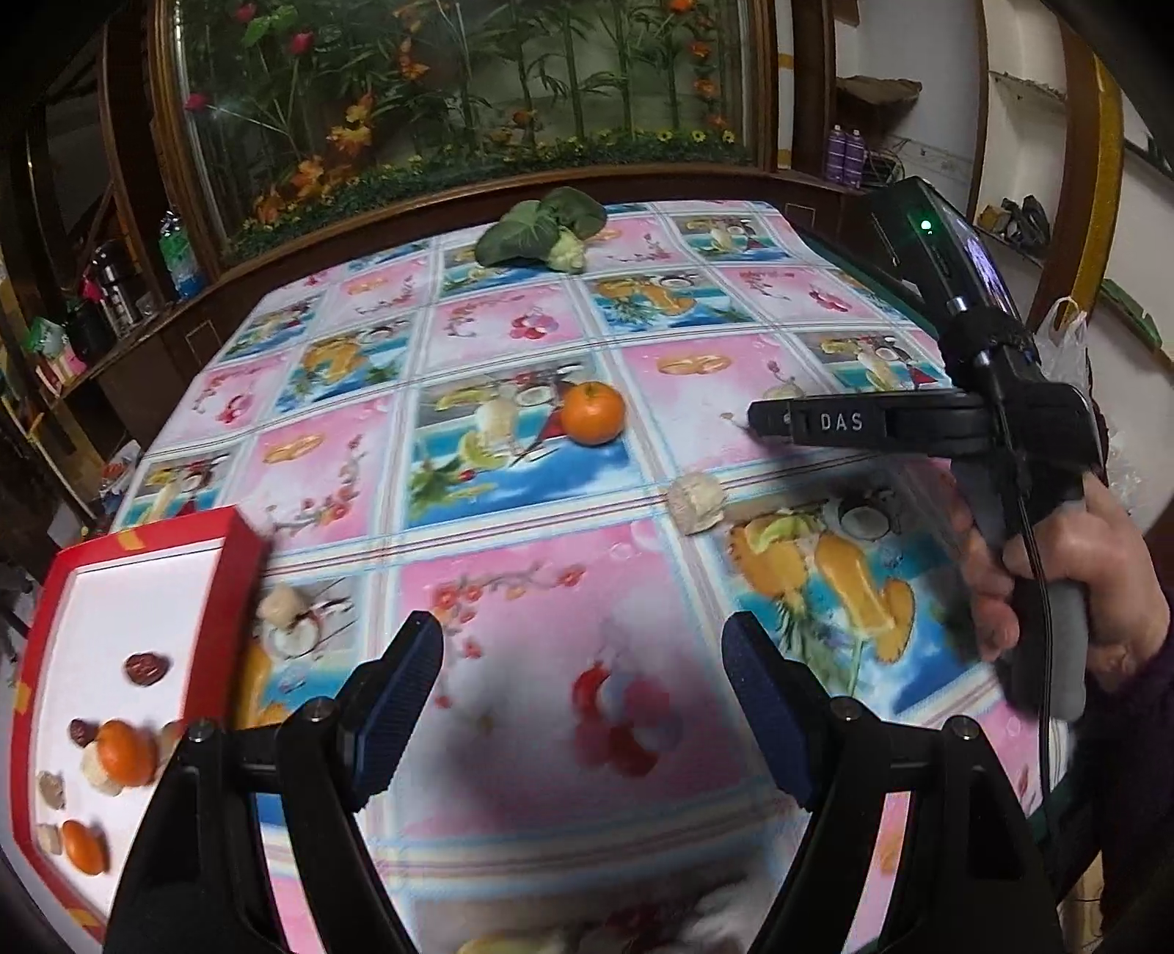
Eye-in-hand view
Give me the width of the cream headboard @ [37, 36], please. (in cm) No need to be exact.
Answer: No cream headboard visible
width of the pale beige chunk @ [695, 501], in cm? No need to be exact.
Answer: 3
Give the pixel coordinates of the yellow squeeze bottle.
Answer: Not in the image
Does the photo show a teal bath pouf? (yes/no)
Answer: No
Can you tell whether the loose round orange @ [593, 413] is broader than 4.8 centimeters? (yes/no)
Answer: No
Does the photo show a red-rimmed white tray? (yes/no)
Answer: Yes
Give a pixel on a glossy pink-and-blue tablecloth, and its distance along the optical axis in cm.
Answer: [514, 602], 19 centimeters
